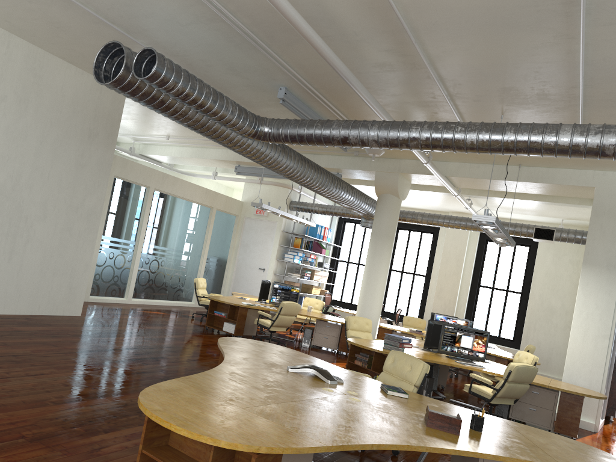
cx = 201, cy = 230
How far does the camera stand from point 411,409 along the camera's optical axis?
442 centimetres

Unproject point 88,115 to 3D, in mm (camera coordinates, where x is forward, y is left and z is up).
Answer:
(9765, 2074, 2109)

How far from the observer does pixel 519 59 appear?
5.88 meters

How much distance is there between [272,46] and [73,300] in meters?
5.93

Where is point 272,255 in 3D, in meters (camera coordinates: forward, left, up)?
(16.45, -2.20, -0.75)

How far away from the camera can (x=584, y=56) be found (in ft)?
18.2

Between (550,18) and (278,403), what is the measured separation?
435cm

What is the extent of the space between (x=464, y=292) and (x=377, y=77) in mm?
11737

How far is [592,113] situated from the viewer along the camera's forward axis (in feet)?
22.9

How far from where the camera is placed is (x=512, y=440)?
4073mm

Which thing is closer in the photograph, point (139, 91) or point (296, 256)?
point (139, 91)

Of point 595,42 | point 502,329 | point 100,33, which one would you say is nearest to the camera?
point 595,42

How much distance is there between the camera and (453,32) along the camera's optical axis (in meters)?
5.56

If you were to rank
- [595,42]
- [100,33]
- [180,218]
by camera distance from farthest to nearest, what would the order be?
[180,218], [100,33], [595,42]

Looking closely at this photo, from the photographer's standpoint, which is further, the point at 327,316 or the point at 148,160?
the point at 148,160

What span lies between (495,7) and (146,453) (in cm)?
491

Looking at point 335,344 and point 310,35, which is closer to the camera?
point 310,35

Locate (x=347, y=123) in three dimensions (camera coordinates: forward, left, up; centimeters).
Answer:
(678, -186, 137)

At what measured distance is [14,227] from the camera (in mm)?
8845

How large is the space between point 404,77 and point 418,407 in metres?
4.35

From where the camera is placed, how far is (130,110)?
1191 cm

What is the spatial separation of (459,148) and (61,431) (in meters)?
5.10

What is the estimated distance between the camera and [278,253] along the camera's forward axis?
1646cm
